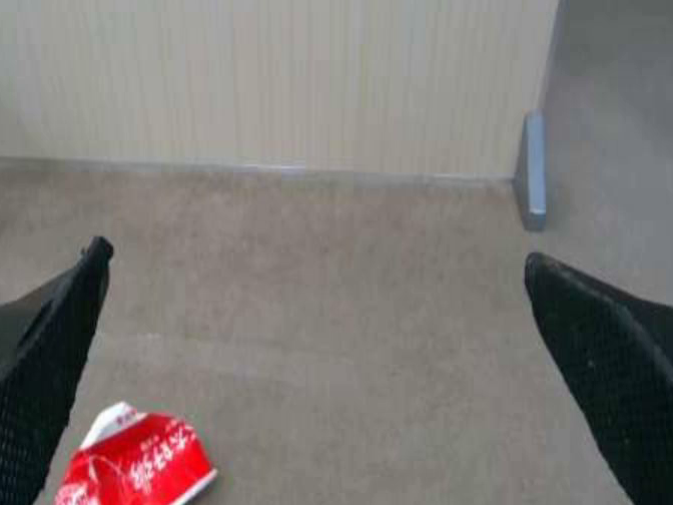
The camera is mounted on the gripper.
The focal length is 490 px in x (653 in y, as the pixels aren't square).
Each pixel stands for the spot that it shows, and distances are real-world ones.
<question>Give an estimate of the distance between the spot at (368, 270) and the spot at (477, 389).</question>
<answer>234 millimetres</answer>
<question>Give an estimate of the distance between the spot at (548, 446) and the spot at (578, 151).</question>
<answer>689 millimetres</answer>
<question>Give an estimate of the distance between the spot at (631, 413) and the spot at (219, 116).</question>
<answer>952 millimetres</answer>
